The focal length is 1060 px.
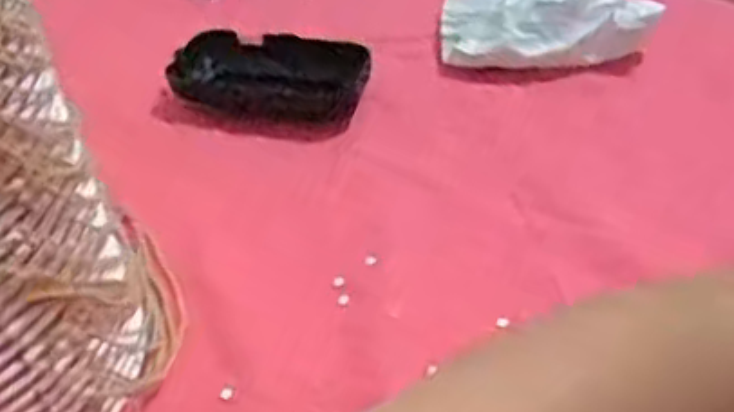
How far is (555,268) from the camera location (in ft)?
1.615

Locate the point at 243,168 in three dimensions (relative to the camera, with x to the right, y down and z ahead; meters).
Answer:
(-0.065, -0.020, 0.571)

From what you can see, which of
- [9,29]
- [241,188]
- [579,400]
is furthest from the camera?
[241,188]

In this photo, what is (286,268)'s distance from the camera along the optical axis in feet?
1.670

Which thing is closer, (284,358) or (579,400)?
(579,400)

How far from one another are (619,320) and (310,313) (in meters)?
0.176

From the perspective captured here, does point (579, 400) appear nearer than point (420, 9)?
Yes

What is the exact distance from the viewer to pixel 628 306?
359 millimetres

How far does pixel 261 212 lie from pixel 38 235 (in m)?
0.166

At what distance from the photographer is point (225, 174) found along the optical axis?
1.855 ft

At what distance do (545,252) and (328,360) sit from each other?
0.378ft

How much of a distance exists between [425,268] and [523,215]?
0.187 feet

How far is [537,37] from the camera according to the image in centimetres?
59.9

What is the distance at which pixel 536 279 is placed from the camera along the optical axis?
0.488 metres

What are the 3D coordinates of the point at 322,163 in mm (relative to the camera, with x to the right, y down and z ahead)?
(-23, -22, 564)

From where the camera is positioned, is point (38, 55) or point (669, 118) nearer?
point (38, 55)

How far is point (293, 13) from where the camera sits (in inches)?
26.54

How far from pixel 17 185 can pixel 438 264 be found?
0.665 feet

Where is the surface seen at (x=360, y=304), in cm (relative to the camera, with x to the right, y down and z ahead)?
(-0.3, 4.5, 48.9)

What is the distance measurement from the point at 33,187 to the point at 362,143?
227 millimetres

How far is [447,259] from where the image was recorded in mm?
502

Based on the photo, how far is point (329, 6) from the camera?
26.17 inches

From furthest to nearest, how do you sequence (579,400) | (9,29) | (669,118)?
1. (669,118)
2. (9,29)
3. (579,400)
